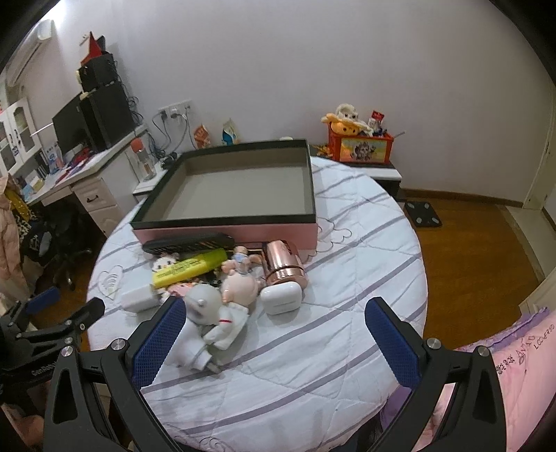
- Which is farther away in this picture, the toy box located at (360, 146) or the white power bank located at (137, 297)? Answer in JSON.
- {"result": "toy box"}
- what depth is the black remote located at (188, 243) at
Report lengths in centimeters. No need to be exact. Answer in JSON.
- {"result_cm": 26}
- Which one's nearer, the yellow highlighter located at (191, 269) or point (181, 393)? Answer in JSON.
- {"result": "point (181, 393)"}
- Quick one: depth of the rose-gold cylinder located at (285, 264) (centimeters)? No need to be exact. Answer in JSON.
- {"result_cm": 23}
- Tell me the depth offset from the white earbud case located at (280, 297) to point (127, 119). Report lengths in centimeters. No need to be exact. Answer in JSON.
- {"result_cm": 71}
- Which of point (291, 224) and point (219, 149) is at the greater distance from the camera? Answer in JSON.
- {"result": "point (219, 149)"}
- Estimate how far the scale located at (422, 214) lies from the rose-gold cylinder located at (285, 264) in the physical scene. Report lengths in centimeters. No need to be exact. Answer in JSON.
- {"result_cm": 149}
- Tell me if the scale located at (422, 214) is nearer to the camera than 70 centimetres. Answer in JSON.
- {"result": false}
